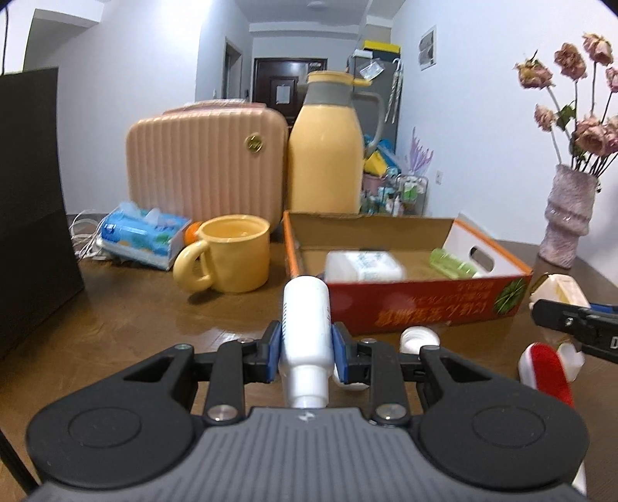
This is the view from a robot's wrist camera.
**how far apart the spot at x=370, y=113 and the spot at x=399, y=398
(in inches) No need to be exact.**
123 in.

**Give me the direct distance from the spot at x=106, y=322 to the spot at x=296, y=328. (in inches) No need to be exact.**
11 in.

**What's the spatial distance between the spot at x=355, y=143 and the spot at x=75, y=124? (in inches) No need to be exact.**
140 in.

**Which of the spot at x=296, y=328 or the spot at x=75, y=124 is the shorter distance from the camera?**
The spot at x=296, y=328.

**Farther one, the spot at x=355, y=143 or the spot at x=106, y=322?**
The spot at x=355, y=143.

**The spot at x=370, y=113 vs the spot at x=170, y=101: is the first one farther from the camera?**
Yes.

